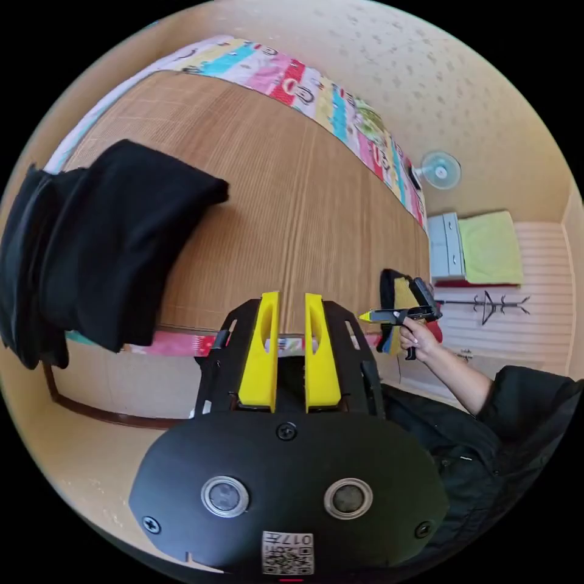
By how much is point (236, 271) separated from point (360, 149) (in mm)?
956

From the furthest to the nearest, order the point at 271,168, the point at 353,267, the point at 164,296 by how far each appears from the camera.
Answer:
the point at 353,267 → the point at 271,168 → the point at 164,296

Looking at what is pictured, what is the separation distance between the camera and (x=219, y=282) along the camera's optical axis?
348mm

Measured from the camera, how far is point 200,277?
0.330 metres

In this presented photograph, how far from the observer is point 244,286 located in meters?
0.372

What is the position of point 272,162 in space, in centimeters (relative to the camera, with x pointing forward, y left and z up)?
(41.0, 6.5, 39.9)

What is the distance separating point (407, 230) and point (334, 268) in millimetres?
800

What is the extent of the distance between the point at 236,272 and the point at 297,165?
0.403 metres

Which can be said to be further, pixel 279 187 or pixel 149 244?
pixel 279 187

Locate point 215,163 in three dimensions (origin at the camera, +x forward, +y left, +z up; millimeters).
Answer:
(324, 200, 338)

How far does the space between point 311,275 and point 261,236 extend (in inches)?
6.90

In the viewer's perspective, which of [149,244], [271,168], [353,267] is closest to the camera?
[149,244]

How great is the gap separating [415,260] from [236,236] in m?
1.150

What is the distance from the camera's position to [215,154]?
321mm

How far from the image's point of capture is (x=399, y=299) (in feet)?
2.298

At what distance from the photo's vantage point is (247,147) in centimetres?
36.6

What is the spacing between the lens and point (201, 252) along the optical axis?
0.328 metres

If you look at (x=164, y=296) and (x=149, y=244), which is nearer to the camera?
(x=149, y=244)

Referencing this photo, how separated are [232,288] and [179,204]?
199 mm

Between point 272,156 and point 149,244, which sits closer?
point 149,244

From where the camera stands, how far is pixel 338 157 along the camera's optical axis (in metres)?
0.574

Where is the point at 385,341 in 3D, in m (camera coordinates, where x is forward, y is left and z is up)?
(0.698, -0.412, -0.196)

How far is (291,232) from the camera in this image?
44.1 cm
